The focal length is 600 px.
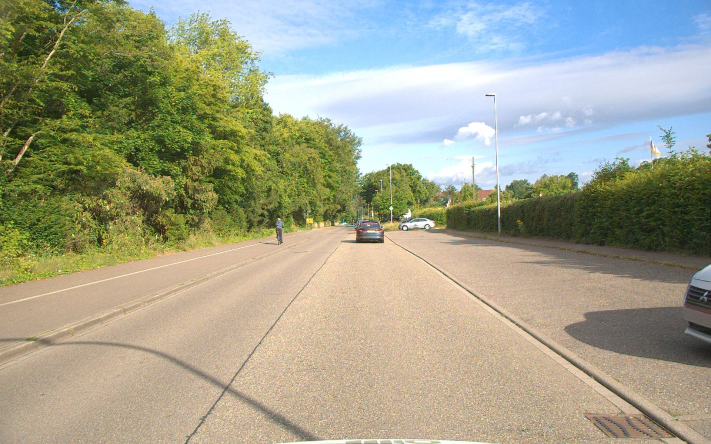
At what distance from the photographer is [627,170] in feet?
74.5

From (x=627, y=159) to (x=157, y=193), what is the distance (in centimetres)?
1980

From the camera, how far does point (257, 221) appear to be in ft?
182

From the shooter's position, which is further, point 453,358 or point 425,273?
point 425,273

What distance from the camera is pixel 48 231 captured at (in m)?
18.9

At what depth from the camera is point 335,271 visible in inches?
690

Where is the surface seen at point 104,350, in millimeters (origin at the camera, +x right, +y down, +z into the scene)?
(-3249, 1590, 7570)

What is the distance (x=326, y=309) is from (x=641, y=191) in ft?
45.0

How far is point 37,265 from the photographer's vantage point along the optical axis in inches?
655

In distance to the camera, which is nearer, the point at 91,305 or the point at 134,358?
the point at 134,358

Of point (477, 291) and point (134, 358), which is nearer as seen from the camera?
point (134, 358)

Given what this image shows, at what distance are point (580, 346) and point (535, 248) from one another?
60.4 feet

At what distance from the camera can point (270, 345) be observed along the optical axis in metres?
7.18

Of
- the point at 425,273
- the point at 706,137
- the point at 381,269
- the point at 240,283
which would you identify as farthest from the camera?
the point at 706,137

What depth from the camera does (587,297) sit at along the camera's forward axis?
10.9 m

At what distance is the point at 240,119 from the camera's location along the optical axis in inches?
1983

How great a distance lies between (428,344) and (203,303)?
582cm

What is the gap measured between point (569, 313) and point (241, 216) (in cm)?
3894

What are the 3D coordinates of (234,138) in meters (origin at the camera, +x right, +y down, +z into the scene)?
(-9.35, -5.57, 43.93)

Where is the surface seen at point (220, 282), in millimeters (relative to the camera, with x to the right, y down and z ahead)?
(-3844, 1652, 16260)

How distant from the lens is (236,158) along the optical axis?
41.0 m

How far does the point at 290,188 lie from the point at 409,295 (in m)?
53.7

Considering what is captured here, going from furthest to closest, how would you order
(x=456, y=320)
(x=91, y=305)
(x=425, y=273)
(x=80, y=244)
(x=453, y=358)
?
1. (x=80, y=244)
2. (x=425, y=273)
3. (x=91, y=305)
4. (x=456, y=320)
5. (x=453, y=358)
